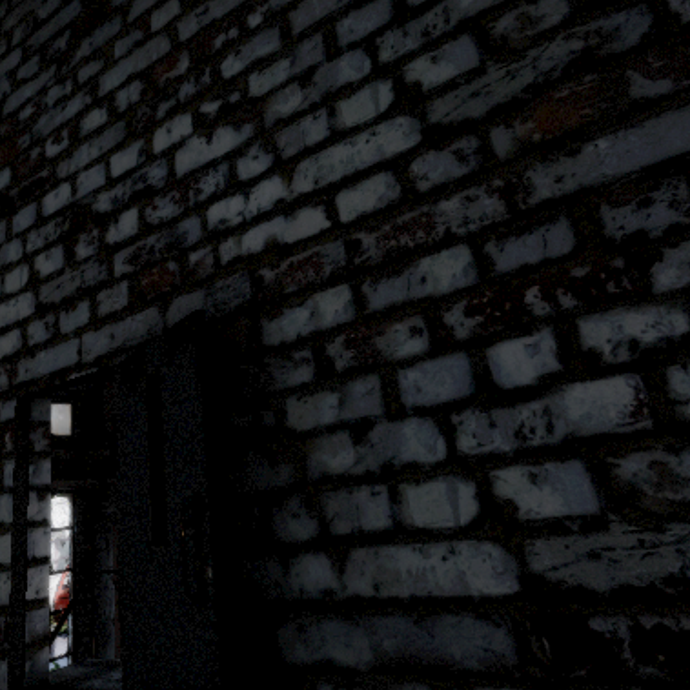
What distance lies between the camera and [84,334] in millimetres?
3878

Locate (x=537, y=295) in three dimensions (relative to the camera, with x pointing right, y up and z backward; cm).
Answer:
(78, 21, -246)

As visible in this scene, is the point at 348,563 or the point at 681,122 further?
the point at 348,563

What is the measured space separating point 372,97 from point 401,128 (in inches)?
10.9

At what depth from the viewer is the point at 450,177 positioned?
8.92 ft

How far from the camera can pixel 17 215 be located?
454cm

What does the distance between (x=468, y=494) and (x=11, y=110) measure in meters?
5.03

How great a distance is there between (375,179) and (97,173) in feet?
7.67

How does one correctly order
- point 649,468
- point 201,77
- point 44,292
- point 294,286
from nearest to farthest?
point 649,468
point 294,286
point 201,77
point 44,292

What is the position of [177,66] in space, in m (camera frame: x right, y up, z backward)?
(-1.16, 1.93, -3.81)

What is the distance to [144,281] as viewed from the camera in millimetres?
3653

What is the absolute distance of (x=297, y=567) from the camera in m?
2.83

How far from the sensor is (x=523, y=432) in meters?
2.42

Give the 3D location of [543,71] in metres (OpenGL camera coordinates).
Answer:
(0.86, 1.21, -2.58)

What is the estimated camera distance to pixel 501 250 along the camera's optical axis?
256 cm

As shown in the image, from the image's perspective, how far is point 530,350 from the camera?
96.5 inches

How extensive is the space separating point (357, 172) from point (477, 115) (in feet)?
2.09

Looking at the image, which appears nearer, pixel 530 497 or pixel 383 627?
pixel 530 497

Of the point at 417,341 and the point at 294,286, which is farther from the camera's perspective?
the point at 294,286

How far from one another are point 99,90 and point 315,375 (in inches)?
120

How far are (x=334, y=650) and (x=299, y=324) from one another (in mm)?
1506

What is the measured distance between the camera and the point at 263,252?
321 centimetres

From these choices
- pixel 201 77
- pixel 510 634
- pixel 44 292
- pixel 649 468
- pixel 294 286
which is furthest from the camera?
pixel 44 292
